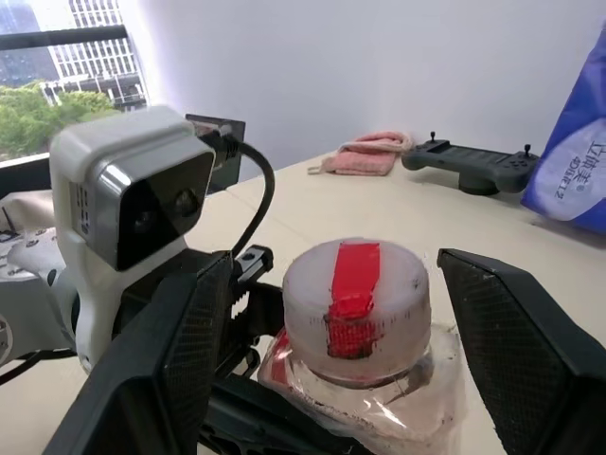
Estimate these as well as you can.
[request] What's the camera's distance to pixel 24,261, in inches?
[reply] 7.2 in
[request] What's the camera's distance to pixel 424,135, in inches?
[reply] 30.3 in
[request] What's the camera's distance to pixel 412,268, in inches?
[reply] 3.8 in
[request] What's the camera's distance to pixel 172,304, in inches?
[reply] 2.8 in
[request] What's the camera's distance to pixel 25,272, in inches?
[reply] 7.0 in
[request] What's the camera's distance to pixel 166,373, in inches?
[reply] 2.3 in
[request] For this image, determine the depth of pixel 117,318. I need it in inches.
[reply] 6.1 in
